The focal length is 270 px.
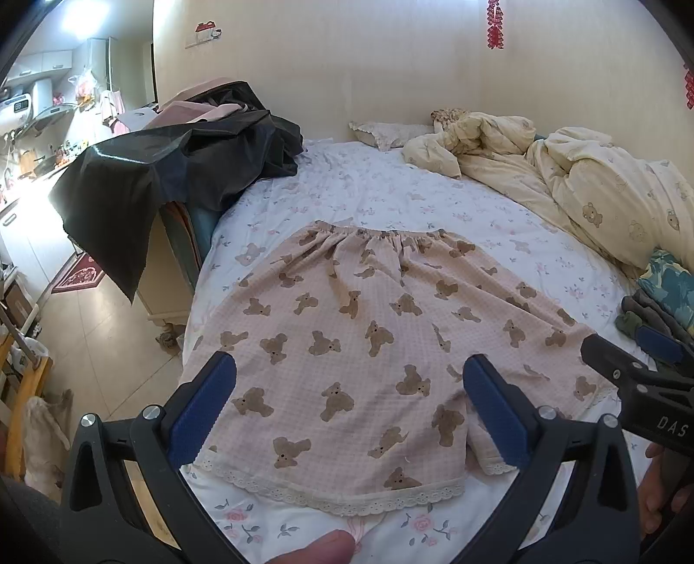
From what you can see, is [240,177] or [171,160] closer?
[171,160]

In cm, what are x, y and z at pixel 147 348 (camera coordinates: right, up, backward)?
(-85.8, -29.6, -87.5)

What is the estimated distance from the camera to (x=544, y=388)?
0.875ft

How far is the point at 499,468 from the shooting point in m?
0.19

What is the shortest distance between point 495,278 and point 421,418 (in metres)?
0.32

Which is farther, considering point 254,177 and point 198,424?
point 254,177

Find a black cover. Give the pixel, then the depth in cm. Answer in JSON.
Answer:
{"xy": [174, 169], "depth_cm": 36.2}

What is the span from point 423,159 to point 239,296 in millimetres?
883

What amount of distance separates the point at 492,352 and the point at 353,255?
0.939ft

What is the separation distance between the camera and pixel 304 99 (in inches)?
50.61

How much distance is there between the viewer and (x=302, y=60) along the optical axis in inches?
44.60

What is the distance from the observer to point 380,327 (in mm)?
340

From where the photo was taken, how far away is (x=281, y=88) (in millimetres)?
1212

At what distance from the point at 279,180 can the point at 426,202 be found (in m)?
0.52

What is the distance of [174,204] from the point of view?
1.259ft

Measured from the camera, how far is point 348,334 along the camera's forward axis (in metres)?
0.36

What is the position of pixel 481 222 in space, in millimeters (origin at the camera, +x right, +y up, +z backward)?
(340, 144, -611)

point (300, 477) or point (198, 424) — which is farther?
point (300, 477)
